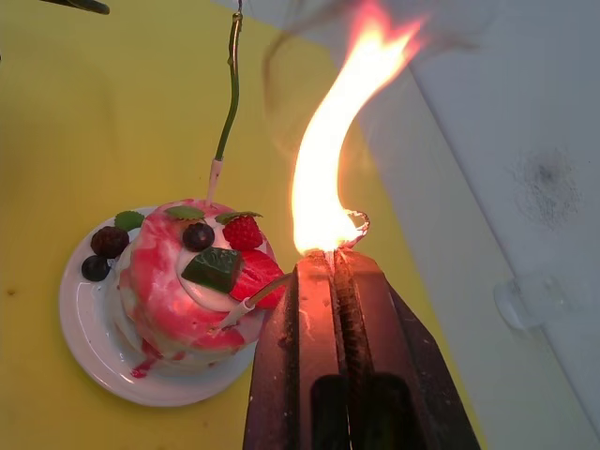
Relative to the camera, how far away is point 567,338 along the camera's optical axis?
1.752 feet

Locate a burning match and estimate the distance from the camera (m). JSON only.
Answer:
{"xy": [328, 252], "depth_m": 0.096}

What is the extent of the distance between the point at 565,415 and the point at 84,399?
0.565 m

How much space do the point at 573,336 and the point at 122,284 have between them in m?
0.621

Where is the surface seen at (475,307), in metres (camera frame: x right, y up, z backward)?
(0.226, -0.106, -0.460)

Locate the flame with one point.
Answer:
(336, 149)

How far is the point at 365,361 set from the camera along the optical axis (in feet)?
0.208

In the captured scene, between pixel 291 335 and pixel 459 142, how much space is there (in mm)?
713

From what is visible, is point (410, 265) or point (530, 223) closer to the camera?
point (410, 265)

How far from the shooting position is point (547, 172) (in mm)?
569

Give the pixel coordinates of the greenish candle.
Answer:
(228, 123)

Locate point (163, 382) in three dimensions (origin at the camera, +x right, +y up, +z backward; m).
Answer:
(-0.069, -0.082, -0.188)

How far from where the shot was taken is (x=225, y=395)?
224 mm

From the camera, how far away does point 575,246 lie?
21.04 inches

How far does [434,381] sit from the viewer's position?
0.199 ft

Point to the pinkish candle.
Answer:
[247, 305]

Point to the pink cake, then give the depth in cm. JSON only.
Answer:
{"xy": [190, 285], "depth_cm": 15.9}

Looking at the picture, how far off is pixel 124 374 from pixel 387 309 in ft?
0.534

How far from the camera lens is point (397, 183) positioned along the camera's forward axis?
1.606 feet

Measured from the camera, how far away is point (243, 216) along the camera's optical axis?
18.2 centimetres

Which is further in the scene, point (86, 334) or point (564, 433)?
point (564, 433)
